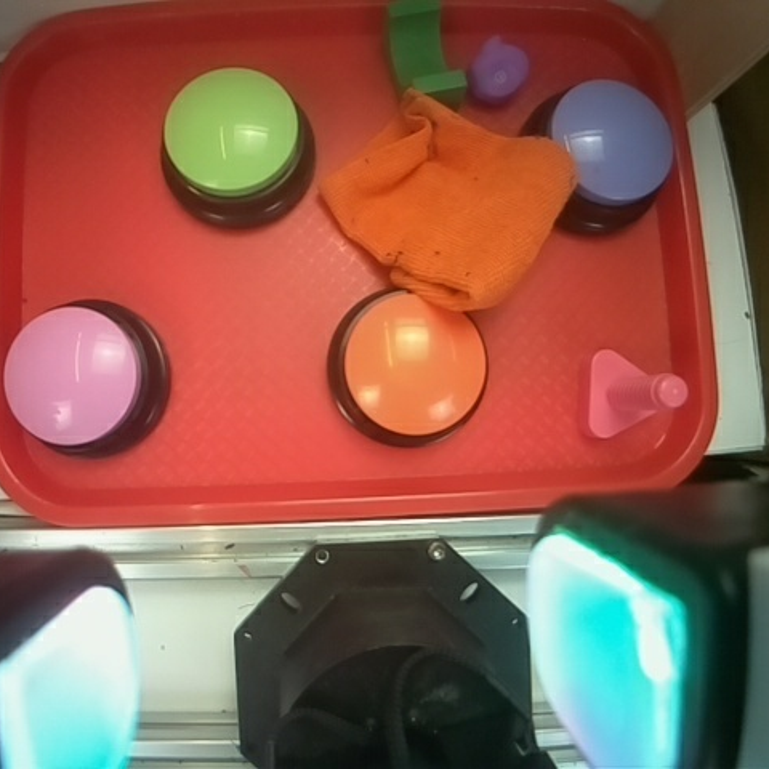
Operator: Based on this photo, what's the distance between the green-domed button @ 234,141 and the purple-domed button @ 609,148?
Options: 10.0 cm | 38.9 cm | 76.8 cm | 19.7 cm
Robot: 19.7 cm
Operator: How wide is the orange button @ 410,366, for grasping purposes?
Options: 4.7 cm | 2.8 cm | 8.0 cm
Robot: 8.0 cm
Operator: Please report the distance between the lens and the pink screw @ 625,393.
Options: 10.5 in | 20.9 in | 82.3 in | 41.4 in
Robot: 10.5 in
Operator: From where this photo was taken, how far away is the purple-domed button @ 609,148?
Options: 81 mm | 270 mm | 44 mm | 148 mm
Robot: 270 mm
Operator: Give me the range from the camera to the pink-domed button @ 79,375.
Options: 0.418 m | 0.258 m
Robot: 0.258 m
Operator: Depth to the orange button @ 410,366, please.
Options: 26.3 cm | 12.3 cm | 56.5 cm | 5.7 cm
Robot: 26.3 cm
